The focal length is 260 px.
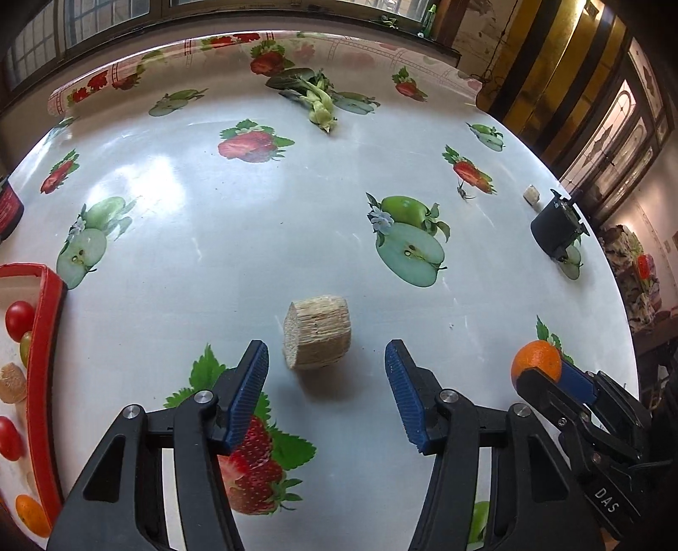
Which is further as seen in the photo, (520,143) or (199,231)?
(520,143)

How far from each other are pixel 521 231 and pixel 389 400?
0.259 metres

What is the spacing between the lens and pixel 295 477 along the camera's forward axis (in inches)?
4.17

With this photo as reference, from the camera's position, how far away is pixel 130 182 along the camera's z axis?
0.182 meters

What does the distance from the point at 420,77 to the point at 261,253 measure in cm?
51.3

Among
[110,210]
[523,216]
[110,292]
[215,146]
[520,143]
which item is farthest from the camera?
[520,143]

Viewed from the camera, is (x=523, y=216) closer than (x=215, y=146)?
No

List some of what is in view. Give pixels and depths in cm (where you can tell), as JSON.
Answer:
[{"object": "tan puffed block", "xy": [317, 333], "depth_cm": 11.7}, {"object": "small orange fruit", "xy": [31, 514]}]

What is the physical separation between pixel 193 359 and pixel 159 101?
0.396 meters

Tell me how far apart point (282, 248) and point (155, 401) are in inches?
4.97

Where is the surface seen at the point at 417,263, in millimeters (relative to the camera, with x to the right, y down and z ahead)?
(69, -11, 187)

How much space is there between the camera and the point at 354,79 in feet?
1.198

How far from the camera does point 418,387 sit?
82mm

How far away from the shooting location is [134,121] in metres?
0.238

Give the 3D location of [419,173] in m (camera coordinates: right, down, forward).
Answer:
(0.101, -0.112, 0.251)

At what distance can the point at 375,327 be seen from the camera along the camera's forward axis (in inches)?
6.15

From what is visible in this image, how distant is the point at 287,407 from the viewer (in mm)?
125

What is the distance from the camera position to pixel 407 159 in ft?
0.854
